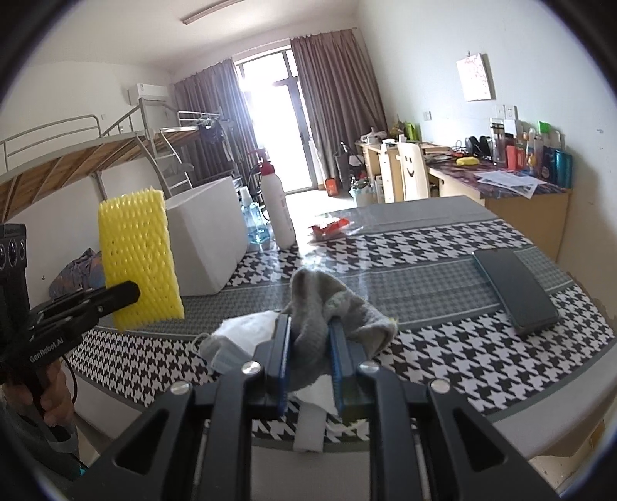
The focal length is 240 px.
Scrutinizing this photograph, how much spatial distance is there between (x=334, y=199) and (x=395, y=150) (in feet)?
5.375

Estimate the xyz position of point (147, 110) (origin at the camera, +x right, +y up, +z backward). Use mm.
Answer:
(-2500, 2360, -2444)

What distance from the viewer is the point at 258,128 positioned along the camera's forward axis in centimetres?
345.6

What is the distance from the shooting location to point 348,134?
130.56 inches

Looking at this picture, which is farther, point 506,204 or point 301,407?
point 506,204

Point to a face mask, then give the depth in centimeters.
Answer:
(228, 347), 18.2 centimeters

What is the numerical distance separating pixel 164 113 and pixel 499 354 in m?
4.609

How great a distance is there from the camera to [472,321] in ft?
0.688

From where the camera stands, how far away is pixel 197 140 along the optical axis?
11.160ft

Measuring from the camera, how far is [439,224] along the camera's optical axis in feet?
1.364

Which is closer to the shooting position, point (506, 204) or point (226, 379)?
point (226, 379)

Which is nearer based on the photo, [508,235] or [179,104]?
[508,235]

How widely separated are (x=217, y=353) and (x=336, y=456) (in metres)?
0.130

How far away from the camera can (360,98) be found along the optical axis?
118.37 inches

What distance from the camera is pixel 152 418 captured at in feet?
0.152

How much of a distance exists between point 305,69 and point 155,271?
4023 mm

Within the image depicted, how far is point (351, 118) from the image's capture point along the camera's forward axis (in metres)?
3.187

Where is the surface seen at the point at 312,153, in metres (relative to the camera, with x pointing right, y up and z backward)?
(0.058, 1.827, -3.664)
